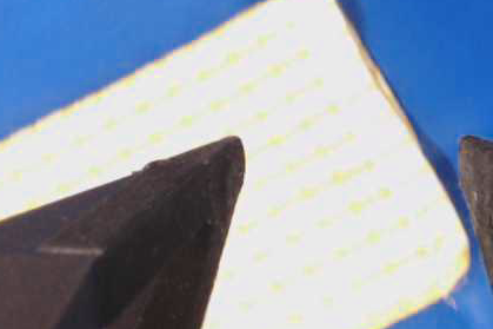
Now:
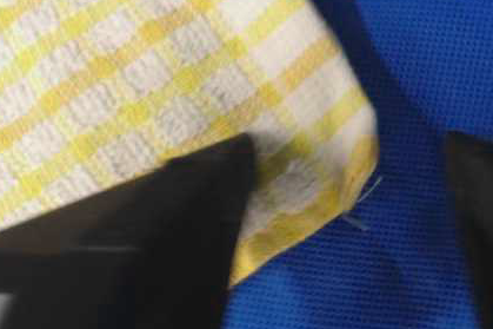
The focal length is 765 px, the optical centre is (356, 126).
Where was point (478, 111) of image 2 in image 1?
out of view
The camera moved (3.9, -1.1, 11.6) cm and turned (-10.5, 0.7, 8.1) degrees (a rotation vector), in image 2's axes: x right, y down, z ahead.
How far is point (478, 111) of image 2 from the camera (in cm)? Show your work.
Match in image 1: out of view, so can't triangulate
Depth ≈ 16.8 cm
